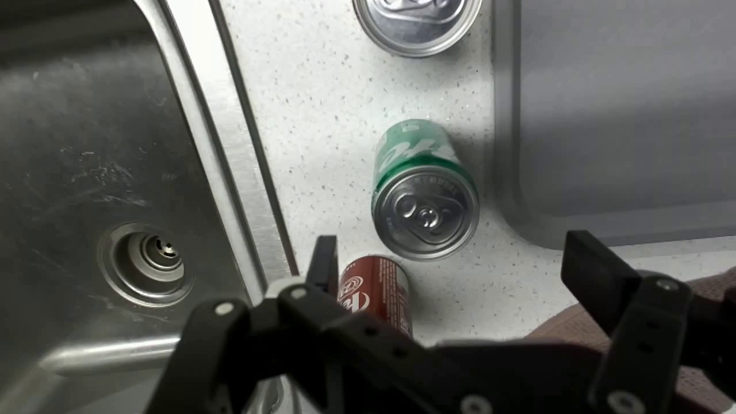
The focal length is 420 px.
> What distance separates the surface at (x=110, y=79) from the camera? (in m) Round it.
Around 0.42 m.
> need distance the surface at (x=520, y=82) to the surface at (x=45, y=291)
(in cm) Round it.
Around 60 cm.
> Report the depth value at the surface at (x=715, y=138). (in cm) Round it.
Around 29 cm.
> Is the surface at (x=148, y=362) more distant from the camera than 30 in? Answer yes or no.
No.
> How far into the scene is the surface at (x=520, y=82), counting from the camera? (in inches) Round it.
Around 11 in.
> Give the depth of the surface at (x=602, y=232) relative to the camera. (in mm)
Around 319 mm.
